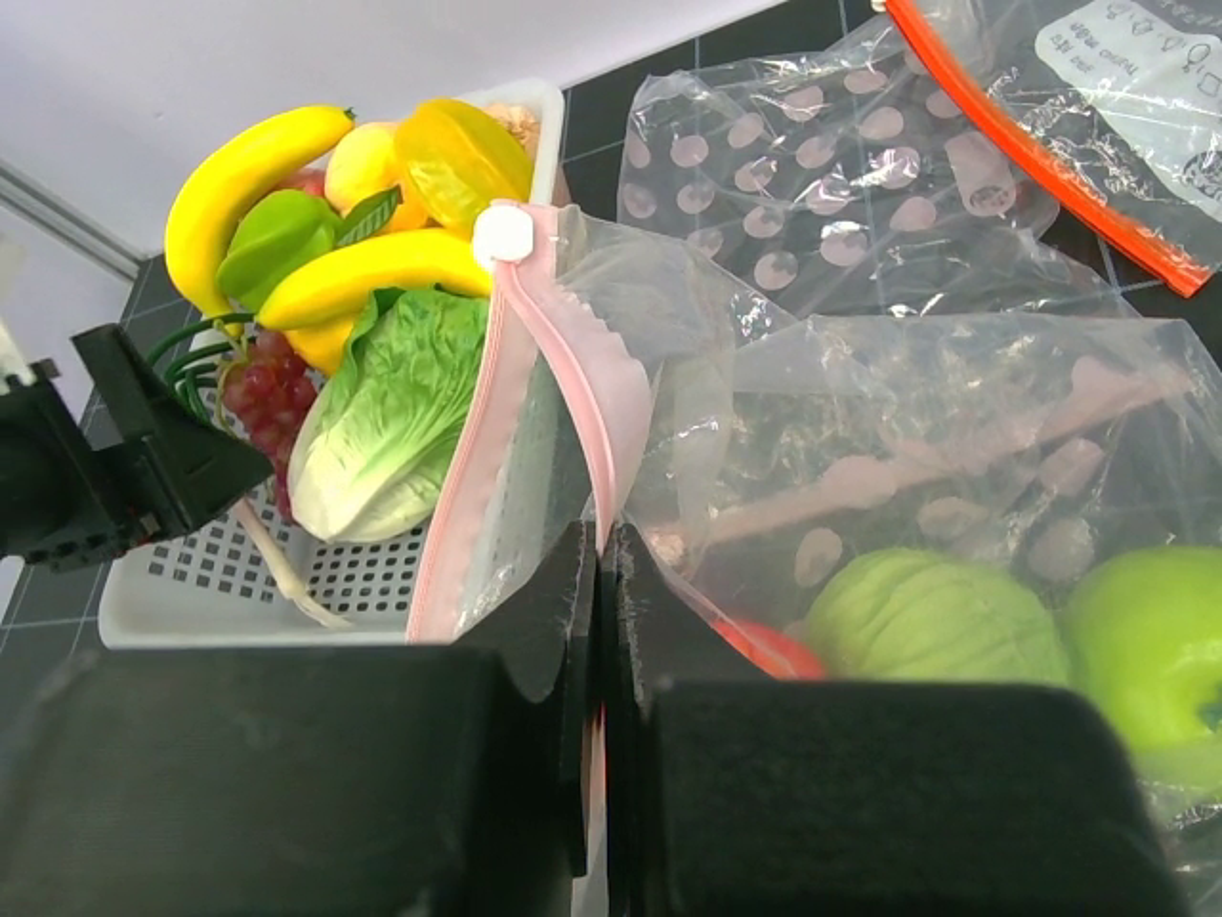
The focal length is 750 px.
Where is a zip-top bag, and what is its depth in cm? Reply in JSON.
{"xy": [1096, 94], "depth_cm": 36.3}
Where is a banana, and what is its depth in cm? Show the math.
Location: (270, 151)
Opposite edges: (179, 288), (300, 107)
Apparent span = sqrt((300 - 179)**2 + (288 - 107)**2) = 218 px
Actual span ~ 13.5 cm
Depth = focal length * actual span / apparent span = 750 * 13.5 / 218 = 46.4 cm
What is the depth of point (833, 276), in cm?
41.8
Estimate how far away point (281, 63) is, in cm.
62.1
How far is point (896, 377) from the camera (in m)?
0.36
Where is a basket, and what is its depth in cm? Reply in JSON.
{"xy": [197, 591], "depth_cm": 45.7}
